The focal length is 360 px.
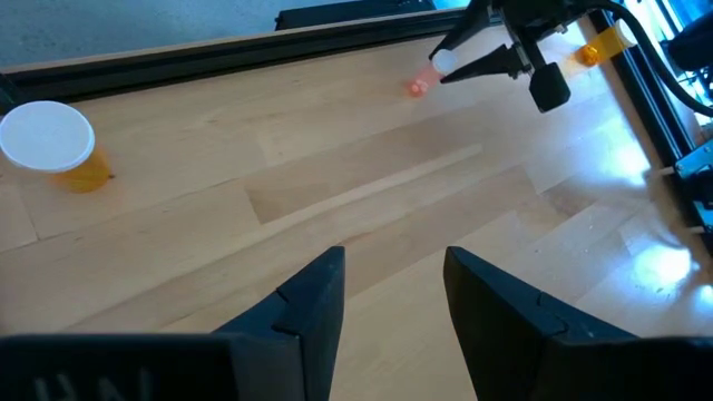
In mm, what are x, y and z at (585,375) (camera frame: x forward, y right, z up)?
(47, 30, -23)

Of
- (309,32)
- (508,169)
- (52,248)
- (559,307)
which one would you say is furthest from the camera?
(508,169)

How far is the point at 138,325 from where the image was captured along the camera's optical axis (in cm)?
27.2

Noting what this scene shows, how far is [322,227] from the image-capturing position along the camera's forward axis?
366 millimetres

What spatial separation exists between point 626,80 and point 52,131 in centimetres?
78.9

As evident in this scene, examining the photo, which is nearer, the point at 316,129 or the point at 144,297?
the point at 144,297

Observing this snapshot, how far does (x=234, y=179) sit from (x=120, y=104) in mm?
116

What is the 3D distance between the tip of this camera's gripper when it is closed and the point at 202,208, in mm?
258

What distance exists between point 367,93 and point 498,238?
23.8 cm

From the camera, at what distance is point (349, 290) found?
357mm

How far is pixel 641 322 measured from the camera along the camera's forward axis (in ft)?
1.623

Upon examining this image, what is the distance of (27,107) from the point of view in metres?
0.214

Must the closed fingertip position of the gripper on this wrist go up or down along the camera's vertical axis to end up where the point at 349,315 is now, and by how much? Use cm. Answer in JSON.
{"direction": "down", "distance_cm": 8.8}

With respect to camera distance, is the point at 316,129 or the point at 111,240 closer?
the point at 111,240

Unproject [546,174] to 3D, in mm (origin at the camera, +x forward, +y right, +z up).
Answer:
(503, 261, 43)

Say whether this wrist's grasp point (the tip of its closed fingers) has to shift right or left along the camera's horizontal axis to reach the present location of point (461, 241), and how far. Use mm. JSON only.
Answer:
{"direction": "right", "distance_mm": 108}

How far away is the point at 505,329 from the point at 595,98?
698 millimetres

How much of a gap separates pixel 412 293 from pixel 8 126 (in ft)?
1.139

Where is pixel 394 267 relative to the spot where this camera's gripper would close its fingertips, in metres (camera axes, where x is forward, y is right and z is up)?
(0.280, 0.028, -0.049)

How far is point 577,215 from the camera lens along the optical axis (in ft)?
1.654

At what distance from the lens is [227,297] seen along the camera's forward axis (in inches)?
12.04

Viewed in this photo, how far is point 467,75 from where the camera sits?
1.340ft

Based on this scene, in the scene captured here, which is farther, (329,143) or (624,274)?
(624,274)

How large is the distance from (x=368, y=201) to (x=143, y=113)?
23.3 centimetres

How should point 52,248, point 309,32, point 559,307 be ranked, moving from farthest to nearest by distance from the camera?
point 309,32
point 52,248
point 559,307

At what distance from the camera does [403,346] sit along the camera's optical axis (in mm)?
365

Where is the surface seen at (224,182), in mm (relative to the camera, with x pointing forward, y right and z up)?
(336, -126, 21)
